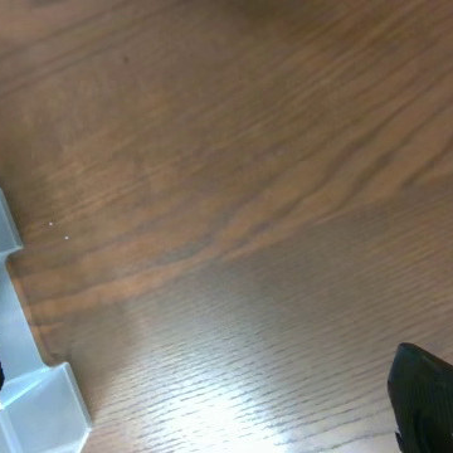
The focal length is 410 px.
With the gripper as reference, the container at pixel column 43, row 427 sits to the left.
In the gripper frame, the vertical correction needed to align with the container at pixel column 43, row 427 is 0.228m down.
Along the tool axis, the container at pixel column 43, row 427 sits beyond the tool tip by 0.169m.
